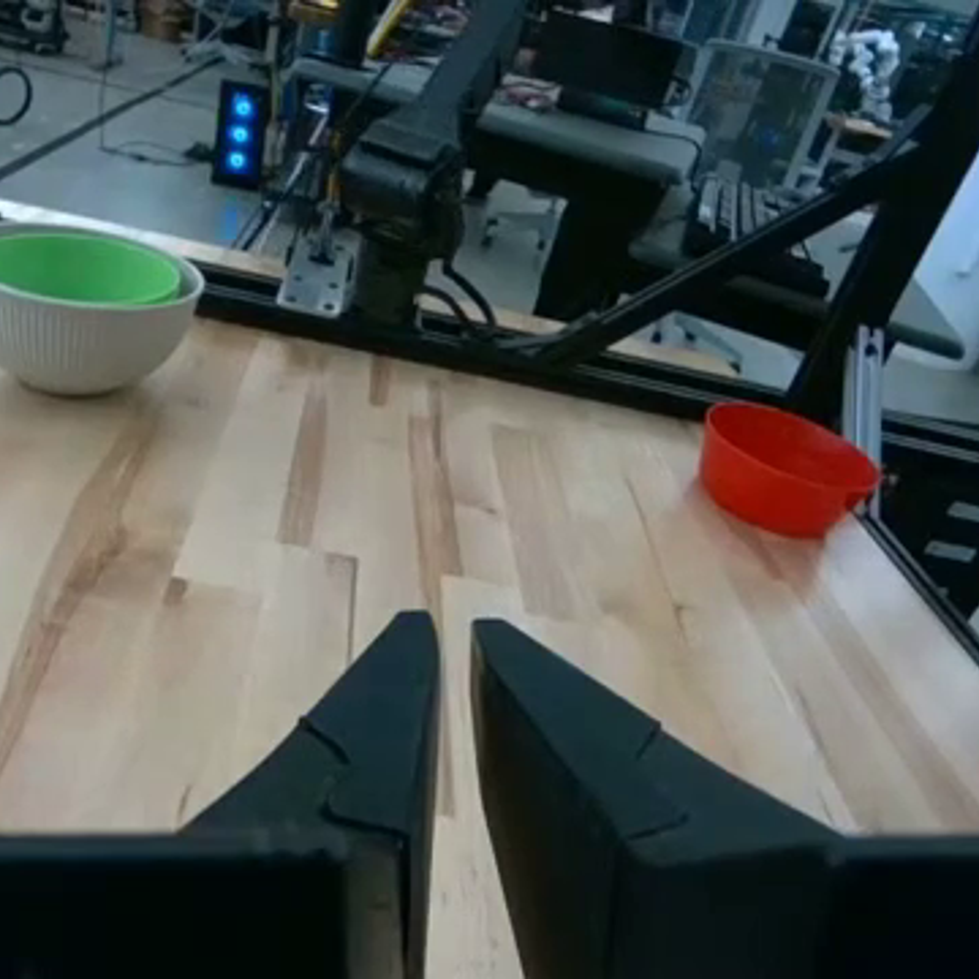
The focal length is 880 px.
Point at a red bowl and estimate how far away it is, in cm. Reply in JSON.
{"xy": [757, 466], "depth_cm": 57.2}
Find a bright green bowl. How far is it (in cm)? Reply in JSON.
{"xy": [91, 270], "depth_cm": 57.6}
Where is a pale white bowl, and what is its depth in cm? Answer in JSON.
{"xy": [74, 349], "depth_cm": 48.5}
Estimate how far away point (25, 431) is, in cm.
49.1
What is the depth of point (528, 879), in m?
0.081
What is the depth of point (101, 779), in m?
0.311
